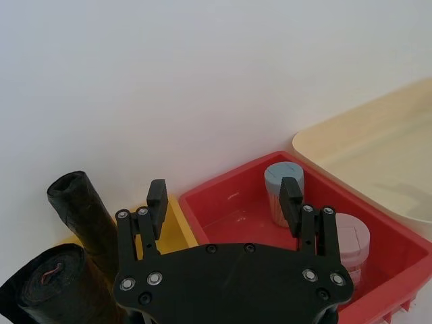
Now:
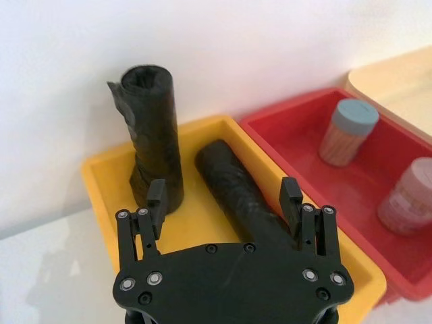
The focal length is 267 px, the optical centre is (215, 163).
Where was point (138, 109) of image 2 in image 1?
[59, 206]
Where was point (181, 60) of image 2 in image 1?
[109, 161]
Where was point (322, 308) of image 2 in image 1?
on the gripper
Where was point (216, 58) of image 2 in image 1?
[141, 153]
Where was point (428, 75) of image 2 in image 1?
[412, 114]
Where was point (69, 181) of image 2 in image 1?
hidden
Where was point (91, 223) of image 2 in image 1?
hidden
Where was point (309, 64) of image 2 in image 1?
[244, 137]
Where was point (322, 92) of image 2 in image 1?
[265, 158]
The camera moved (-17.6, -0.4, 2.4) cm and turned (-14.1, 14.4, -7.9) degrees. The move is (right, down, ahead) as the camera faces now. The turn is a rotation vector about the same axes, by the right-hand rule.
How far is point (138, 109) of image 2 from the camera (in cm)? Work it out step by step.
Match in image 1: (59, 206)
Lens distortion: small
Corrected for the turn = (59, 206) rotated by (14.1, -14.4, 7.9) degrees = (-50, 110)
Parallax in x = -50 − 138 = -188 px
Pixels from centre = -50 − 215 = -265 px
Depth = (focal length × move right − pixels from centre × move ahead) / parallax = (267 × (-17.6) − (-265) × 2.4) / (-188) = (-4699.2 − (-636)) / (-188) = -4063.2 / (-188) = 21.6 cm
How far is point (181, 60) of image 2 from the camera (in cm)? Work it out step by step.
Match in image 1: (109, 161)
Lens distortion: small
Corrected for the turn = (109, 161) rotated by (14.1, -14.4, 7.9) degrees = (20, 65)
Parallax in x = 20 − 181 = -161 px
Pixels from centre = 20 − 215 = -195 px
Depth = (focal length × move right − pixels from centre × move ahead) / parallax = (267 × (-17.6) − (-195) × 2.4) / (-161) = (-4699.2 − (-468)) / (-161) = -4231.2 / (-161) = 26.3 cm
